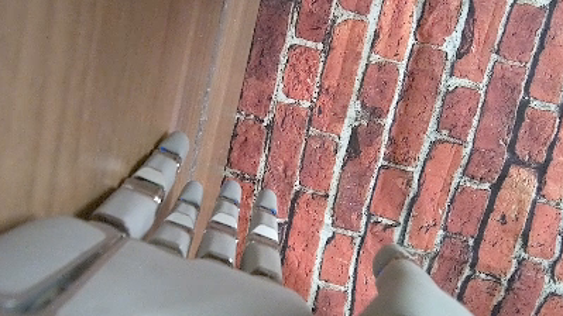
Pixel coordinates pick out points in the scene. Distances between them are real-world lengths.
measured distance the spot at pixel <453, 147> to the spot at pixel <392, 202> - 0.13 metres
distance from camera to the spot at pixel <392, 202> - 0.56 metres
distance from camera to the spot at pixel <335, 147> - 0.56 metres
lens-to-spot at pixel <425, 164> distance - 0.56 metres
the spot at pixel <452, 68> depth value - 0.55 metres
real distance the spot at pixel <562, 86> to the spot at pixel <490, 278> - 0.31 metres
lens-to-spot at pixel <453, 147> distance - 0.55 metres
